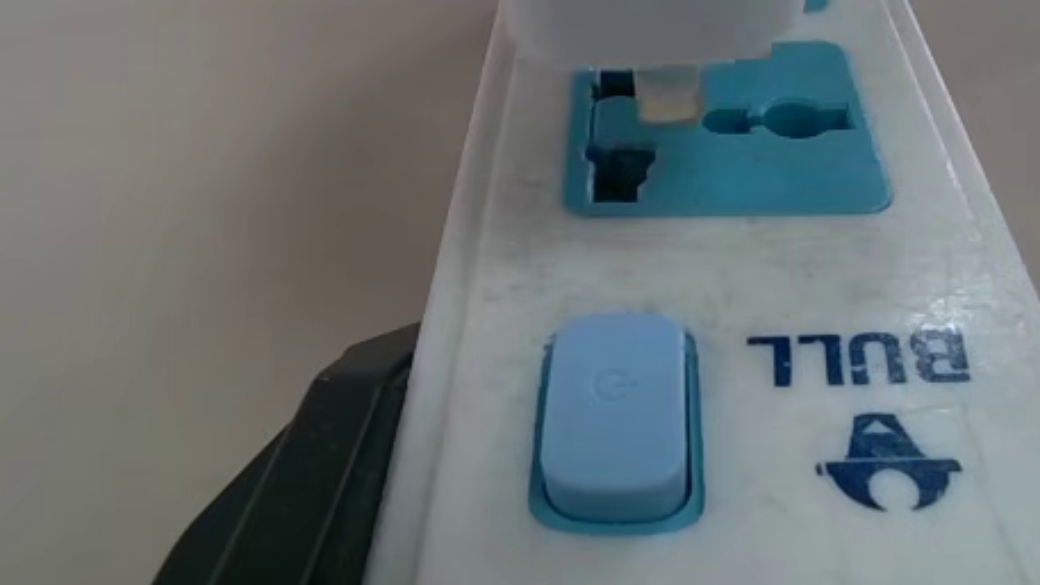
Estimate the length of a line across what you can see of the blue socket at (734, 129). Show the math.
Physical size ≈ 3.2 cm
Endpoints: (571, 132), (869, 127)
Size in the image = √((869 - 571)² + (132 - 127)²) = 298 px
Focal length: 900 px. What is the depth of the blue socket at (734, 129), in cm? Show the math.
Distance from the camera = focal length · physical size / size in the image = 900 · 3.2 / 298 = 9.7 cm
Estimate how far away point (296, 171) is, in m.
0.15
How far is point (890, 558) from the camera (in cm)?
6.1
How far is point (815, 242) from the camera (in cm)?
8.3
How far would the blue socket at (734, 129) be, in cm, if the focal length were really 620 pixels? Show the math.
Distance from the camera = focal length · physical size / size in the image = 620 · 3.2 / 298 = 6.7 cm
